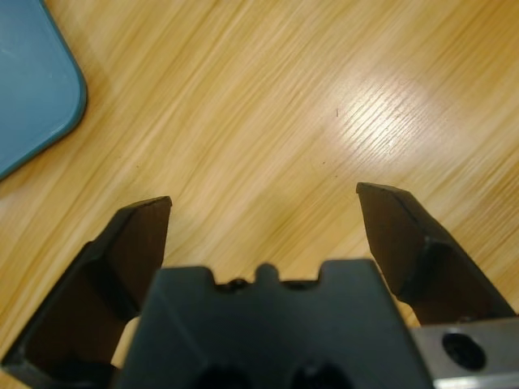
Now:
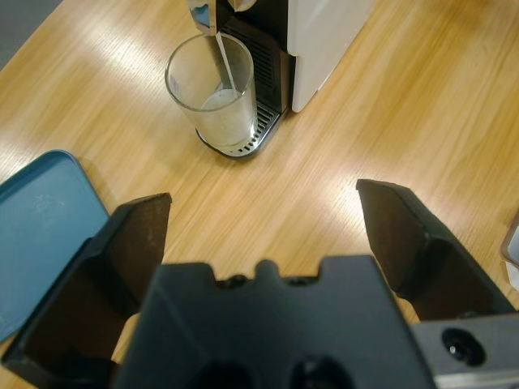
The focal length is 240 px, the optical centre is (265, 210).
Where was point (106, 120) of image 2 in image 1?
out of view
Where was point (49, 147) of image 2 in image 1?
out of view
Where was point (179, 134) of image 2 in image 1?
out of view
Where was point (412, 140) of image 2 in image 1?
out of view
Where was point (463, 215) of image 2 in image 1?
out of view
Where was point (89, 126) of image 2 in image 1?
out of view
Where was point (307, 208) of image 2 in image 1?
[393, 72]
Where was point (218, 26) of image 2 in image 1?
out of view
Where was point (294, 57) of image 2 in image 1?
out of view
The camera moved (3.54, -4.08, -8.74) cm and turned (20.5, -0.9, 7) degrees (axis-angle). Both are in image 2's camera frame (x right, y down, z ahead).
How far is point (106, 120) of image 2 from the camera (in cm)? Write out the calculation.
Match in image 1: out of view, so can't triangulate
Estimated depth ≈ 31.5 cm
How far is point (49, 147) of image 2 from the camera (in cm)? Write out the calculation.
Match in image 1: out of view, so can't triangulate
Estimated depth ≈ 31.2 cm
